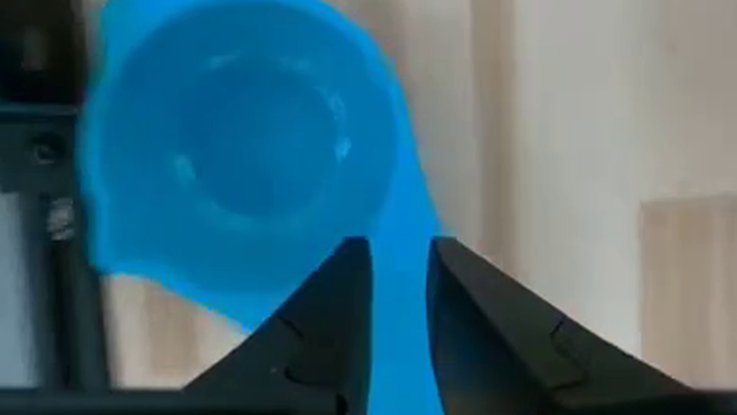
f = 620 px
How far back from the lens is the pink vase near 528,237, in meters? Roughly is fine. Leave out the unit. pink vase not visible
